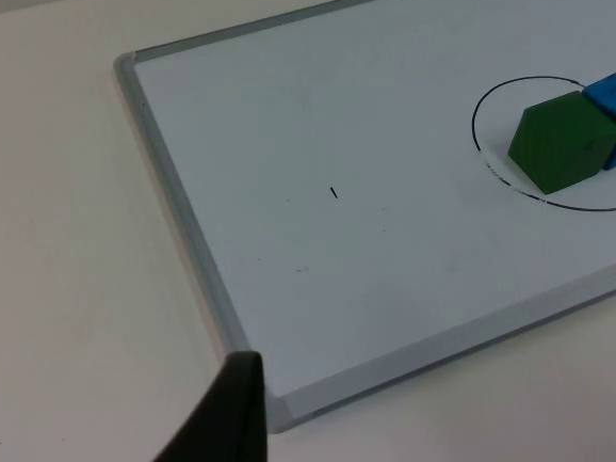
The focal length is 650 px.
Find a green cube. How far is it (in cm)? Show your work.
Position in the image: (561, 142)
Edge pixels: (529, 108), (595, 173)
Size in the image = √((595 - 529)² + (173 - 108)²) = 93 px
Actual size ≈ 7.4 cm
Distance = focal length · actual size / size in the image = 650 · 7.4 / 93 = 51.7 cm
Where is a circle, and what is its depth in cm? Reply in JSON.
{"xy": [488, 163], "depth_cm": 52.2}
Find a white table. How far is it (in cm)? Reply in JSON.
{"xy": [41, 217], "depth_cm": 49.7}
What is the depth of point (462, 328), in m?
0.428
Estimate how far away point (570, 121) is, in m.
0.478
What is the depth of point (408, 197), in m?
0.500
